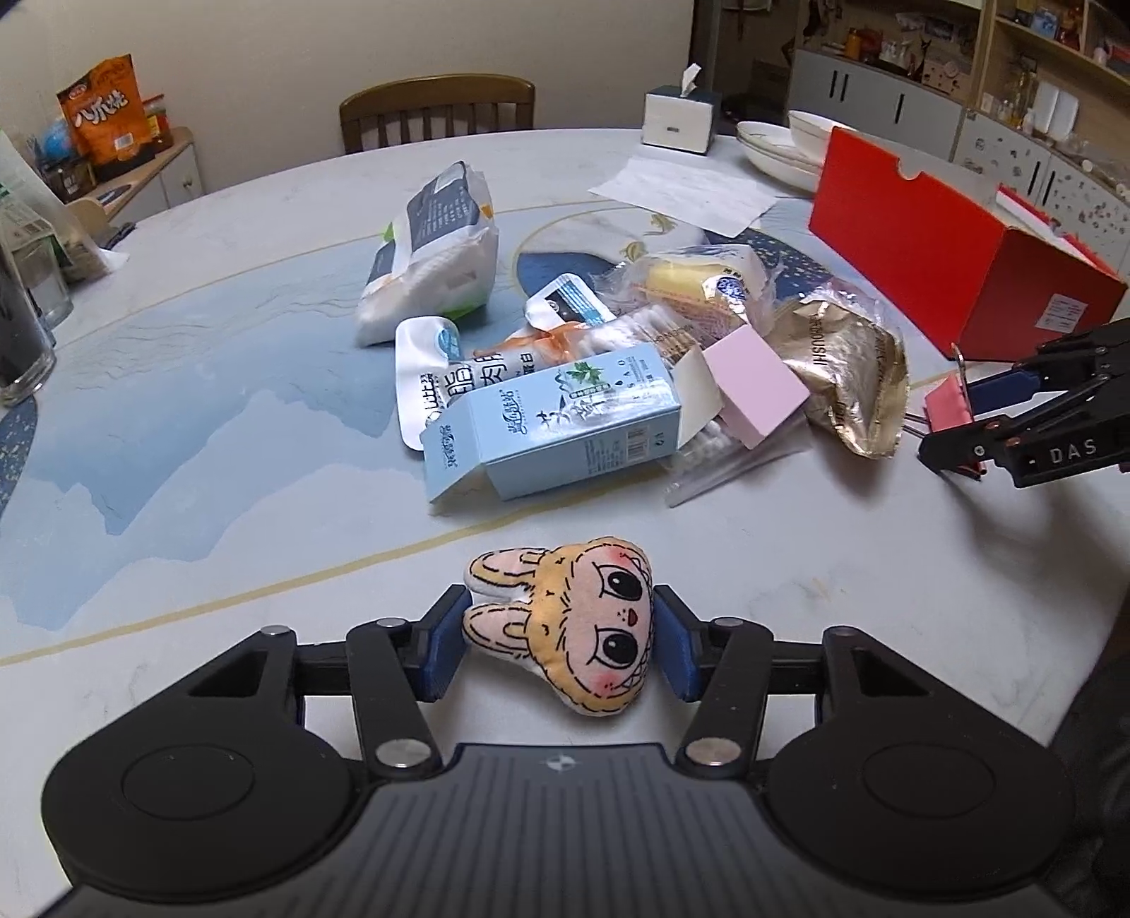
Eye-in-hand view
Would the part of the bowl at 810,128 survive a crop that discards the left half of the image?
yes
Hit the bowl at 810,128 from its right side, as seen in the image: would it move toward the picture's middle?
yes
